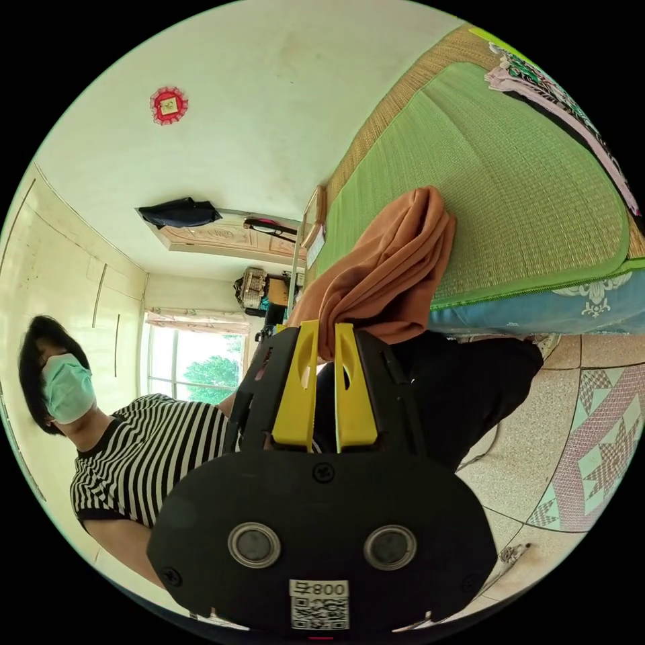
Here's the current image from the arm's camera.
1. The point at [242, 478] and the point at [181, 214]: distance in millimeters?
1839 mm
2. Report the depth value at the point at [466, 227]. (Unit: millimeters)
240 mm
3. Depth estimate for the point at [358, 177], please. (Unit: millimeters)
651 mm
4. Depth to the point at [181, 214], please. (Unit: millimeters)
1105 mm
